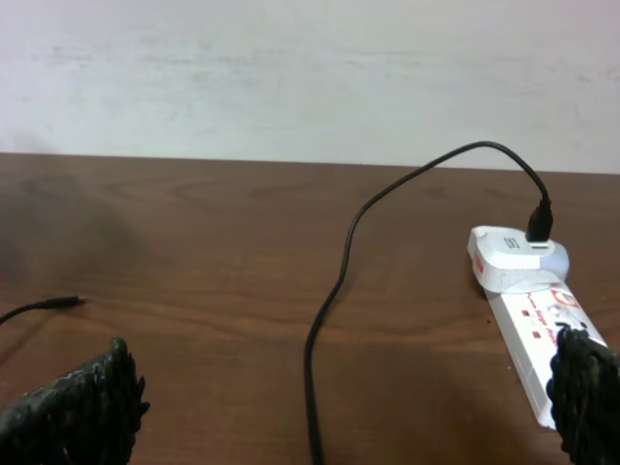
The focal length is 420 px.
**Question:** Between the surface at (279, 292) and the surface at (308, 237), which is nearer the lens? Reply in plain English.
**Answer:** Of the surface at (279, 292) and the surface at (308, 237), the one nearer the lens is the surface at (279, 292).

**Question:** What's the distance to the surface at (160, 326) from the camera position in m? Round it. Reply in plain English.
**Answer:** The distance from the camera to the surface at (160, 326) is 0.34 m.

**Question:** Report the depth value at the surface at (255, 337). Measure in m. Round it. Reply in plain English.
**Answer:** From where the picture was taken, the surface at (255, 337) is about 0.33 m away.

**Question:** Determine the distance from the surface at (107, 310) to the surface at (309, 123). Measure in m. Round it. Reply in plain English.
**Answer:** A string stretched from the surface at (107, 310) to the surface at (309, 123) would measure 0.36 m.

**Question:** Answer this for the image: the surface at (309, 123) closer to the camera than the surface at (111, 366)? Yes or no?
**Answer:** No

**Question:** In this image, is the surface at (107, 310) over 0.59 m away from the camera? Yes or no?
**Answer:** No

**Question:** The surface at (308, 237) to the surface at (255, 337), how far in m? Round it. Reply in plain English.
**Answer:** The direct distance between the surface at (308, 237) and the surface at (255, 337) works out to 0.15 m.

